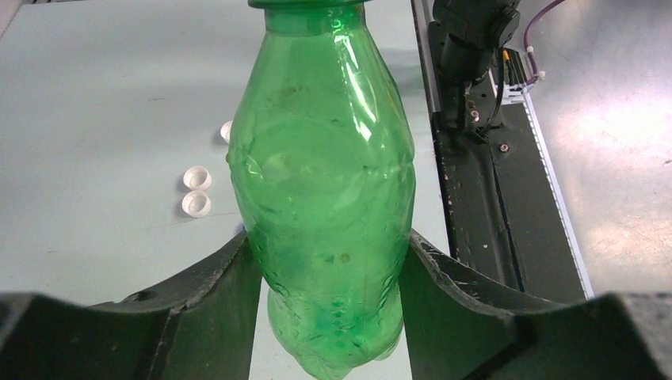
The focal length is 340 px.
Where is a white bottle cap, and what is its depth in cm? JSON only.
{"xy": [196, 203], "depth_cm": 41.4}
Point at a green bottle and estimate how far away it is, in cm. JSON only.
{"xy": [320, 156], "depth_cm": 8.6}
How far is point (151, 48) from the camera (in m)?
0.548
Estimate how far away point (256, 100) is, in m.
0.089
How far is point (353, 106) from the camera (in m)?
0.085
